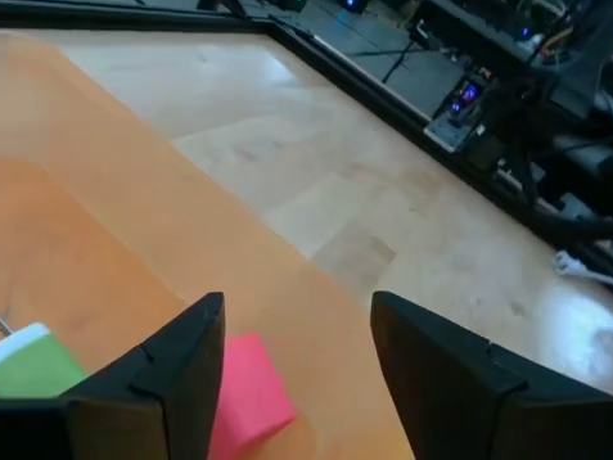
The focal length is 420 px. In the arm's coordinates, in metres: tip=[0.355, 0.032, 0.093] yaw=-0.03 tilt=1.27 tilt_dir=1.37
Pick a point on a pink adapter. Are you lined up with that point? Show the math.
Pink adapter: at (248, 388)
Going straight down, the gripper lands at: (165, 450)
Error right in the image: about 0.018 m
Error up in the image: about 0.013 m
Image right, in the arm's axes = (cos(yaw), sin(yaw)) = (cos(-0.03), sin(-0.03)) = (1.000, -0.030)
Image up, in the arm's axes = (-sin(yaw), cos(yaw)) = (0.030, 1.000)
Move = error right * image right + error up * image up = 0.018 * (1.000, -0.030) + 0.013 * (0.030, 1.000) = (0.018, 0.012) m
Goal = tip + move = (0.355, 0.032) + (0.018, 0.012) = (0.373, 0.044) m
Distance to move = sqrt(0.018^2 + 0.012^2) = 0.022 m
Lined up (within 0.02 m)? 0.022 >= 0.02, so no
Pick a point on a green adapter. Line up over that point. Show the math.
Green adapter: at (25, 364)
Going straight down, the gripper lands at: (165, 450)
Error right in the image: about -0.060 m
Error up in the image: about 0.004 m
Image right, in the arm's axes = (cos(yaw), sin(yaw)) = (cos(-0.03), sin(-0.03)) = (1.000, -0.030)
Image up, in the arm's axes = (-sin(yaw), cos(yaw)) = (0.030, 1.000)
Move = error right * image right + error up * image up = -0.060 * (1.000, -0.030) + 0.004 * (0.030, 1.000) = (-0.060, 0.006) m
Goal = tip + move = (0.355, 0.032) + (-0.060, 0.006) = (0.295, 0.038) m
Distance to move = sqrt((-0.060)^2 + 0.006^2) = 0.060 m
Lined up already (within 0.02 m)? 0.060 >= 0.02, so no
